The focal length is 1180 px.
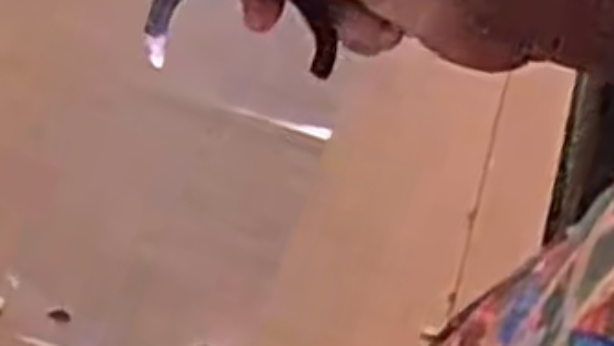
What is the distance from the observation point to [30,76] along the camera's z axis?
0.515 m

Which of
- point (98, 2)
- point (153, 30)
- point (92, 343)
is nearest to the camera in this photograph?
point (153, 30)

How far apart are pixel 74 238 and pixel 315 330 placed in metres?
0.109

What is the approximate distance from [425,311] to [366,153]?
0.234ft

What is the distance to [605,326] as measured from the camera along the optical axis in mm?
216

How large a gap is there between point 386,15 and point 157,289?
0.168 metres

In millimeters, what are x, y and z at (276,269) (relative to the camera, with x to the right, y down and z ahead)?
(-13, 41, 496)

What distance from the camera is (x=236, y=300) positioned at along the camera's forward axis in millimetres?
489

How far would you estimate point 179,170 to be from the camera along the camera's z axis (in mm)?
505

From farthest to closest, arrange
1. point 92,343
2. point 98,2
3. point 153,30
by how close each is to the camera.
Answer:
1. point 98,2
2. point 92,343
3. point 153,30

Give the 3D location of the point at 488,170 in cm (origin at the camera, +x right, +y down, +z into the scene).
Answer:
(7.4, -0.1, 49.9)

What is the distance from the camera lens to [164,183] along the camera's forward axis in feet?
1.650

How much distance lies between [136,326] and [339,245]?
9.2 cm

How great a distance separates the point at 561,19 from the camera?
380mm

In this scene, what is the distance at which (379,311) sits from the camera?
0.491m

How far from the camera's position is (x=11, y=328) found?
1.562 ft

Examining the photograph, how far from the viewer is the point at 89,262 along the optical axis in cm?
48.9

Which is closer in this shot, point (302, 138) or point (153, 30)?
point (153, 30)

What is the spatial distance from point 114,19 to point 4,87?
0.058 metres

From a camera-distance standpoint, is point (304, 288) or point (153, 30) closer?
point (153, 30)

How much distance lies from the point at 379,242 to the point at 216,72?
0.331 feet

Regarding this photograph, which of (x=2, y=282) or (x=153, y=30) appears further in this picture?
(x=2, y=282)

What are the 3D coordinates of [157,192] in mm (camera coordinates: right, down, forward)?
(-64, 8, 503)
